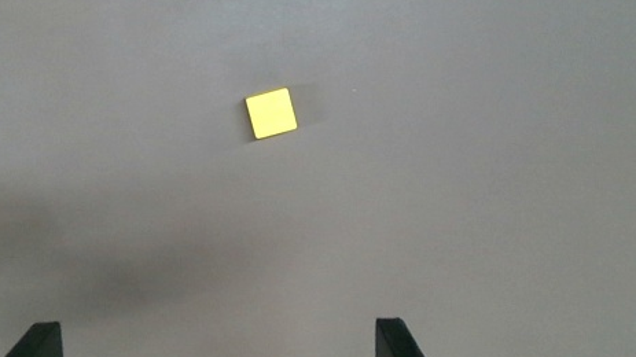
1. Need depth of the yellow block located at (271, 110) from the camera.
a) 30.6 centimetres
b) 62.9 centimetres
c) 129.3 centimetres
b) 62.9 centimetres
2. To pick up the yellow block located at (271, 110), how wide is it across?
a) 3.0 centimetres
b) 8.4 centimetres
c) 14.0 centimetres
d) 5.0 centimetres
d) 5.0 centimetres
